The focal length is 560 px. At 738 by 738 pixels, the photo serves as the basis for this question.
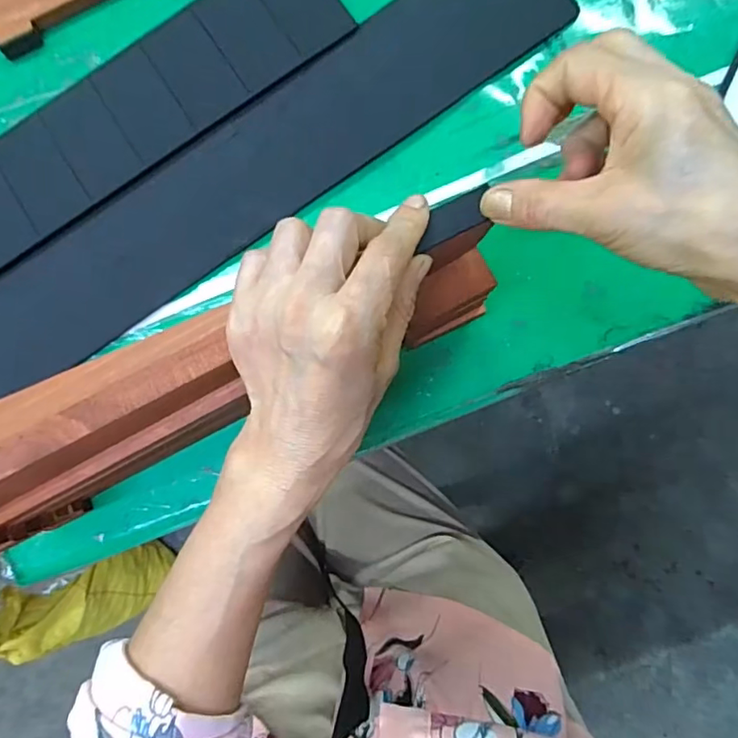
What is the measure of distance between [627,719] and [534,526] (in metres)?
0.340

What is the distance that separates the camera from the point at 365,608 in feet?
1.590

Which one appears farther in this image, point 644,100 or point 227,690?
point 227,690

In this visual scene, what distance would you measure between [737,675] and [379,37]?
45.13 inches

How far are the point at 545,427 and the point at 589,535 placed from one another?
20.2cm

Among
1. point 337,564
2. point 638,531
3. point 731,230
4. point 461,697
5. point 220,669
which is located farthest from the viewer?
point 638,531

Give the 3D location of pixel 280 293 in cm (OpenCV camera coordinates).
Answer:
(-3.7, -3.1, 22.2)

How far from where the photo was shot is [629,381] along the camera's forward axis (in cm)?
107.9

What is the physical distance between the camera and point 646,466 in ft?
3.519

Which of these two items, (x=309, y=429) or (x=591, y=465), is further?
(x=591, y=465)

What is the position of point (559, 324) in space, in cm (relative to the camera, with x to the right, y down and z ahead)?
(13.2, -3.1, 41.1)

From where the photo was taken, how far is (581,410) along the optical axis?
3.541 feet

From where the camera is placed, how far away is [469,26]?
1.444 feet

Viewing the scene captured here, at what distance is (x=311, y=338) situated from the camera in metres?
0.213

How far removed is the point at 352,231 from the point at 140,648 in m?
0.211

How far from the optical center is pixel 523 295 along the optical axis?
41.4cm

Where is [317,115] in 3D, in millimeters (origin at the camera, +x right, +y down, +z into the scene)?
(-43, -201, 439)

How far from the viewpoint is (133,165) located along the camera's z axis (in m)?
0.414

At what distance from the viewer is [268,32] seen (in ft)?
1.405

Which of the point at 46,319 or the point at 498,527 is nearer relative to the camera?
the point at 46,319

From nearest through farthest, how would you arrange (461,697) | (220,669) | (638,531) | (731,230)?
(731,230) → (220,669) → (461,697) → (638,531)

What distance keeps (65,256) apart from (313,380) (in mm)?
303

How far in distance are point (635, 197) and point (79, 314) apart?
378 mm
